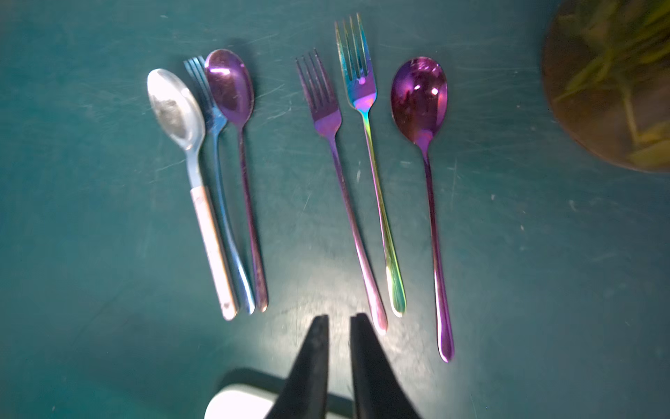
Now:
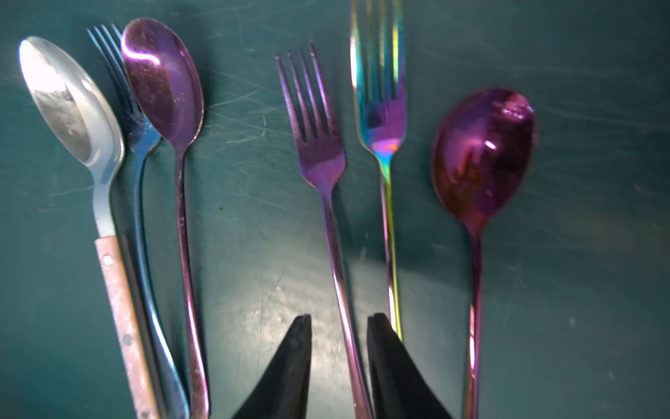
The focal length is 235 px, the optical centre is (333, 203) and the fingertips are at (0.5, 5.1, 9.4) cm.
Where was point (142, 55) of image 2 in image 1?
[217, 71]
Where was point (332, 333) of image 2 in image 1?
[345, 236]
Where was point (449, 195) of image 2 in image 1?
[404, 128]
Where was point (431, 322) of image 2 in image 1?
[406, 212]
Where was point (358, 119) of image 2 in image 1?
[346, 91]
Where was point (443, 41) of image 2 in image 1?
[390, 37]
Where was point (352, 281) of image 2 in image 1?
[354, 195]
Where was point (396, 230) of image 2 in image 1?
[377, 156]
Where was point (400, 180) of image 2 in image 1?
[376, 124]
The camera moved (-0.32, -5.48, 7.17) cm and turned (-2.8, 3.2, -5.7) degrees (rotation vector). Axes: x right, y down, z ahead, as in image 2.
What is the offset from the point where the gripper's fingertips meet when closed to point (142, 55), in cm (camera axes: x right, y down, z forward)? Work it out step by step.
Same point in image 1: (217, 71)
Lens distortion: small
Without the rotation = (217, 71) rotated by (2.8, -3.2, 5.7) degrees = (212, 39)
Disparity in x = 212 − 142 = 70 px
Pixels from centre = 212 − 333 = -121 px
Depth = (focal length × move right − pixels from centre × move ahead) / disparity = (235 × (-0.32) − (-121) × 7.17) / 70 = (-75.2 − (-867.57)) / 70 = 792.37 / 70 = 11.3 cm
Right of the camera ≈ -9.2 cm
Down from the camera ≈ -6.6 cm
Offset = (right, down, depth) − fingertips = (-9.2, -6.6, 11.3) − (0.5, 5.1, 9.4) = (-9.7, -11.7, 1.9) cm
Is that point where the fingertips would close? no
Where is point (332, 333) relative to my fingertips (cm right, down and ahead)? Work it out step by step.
Same point in image 1: (345, 236)
Lens distortion: small
Without the rotation = (345, 236) rotated by (2.8, -3.2, 5.7) degrees = (329, 225)
Disparity in y = 225 − 333 = -108 px
Pixels from centre = 225 − 203 = 22 px
Depth = (focal length × move down − pixels from centre × move ahead) / disparity = (235 × (-5.48) − 22 × 7.17) / (-108) = (-1287.8 − 157.74) / (-108) = -1445.54 / (-108) = 13.4 cm
Right of the camera ≈ -0.1 cm
Down from the camera ≈ 6.9 cm
Offset = (right, down, depth) − fingertips = (-0.1, 6.9, 13.4) − (0.5, 5.1, 9.4) = (-0.6, 1.8, 4.0) cm
Is that point where the fingertips would close? no
